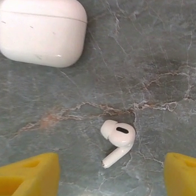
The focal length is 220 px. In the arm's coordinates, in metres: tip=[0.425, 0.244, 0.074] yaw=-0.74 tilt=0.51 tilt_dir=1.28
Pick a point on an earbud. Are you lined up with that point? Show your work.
Earbud: at (118, 141)
Spot straight below the gripper: (126, 138)
Error right in the image ≈ -0.006 m
Error up in the image ≈ -0.003 m
Image right, in the arm's axes = (cos(yaw), sin(yaw)) = (cos(-0.74), sin(-0.74)) = (0.738, -0.674)
Image up, in the arm's axes = (-sin(yaw), cos(yaw)) = (0.674, 0.738)
Move = error right × image right + error up × image up = -0.006 × (0.738, -0.674) + (-0.003) × (0.674, 0.738) = (-0.006, 0.002) m
Target = tip + move = (0.425, 0.244) + (-0.006, 0.002) = (0.419, 0.246) m
Length of the move = √((-0.006)² + 0.002²) = 0.006 m
Lined up (within 0.02 m)? 0.006 < 0.02, so yes
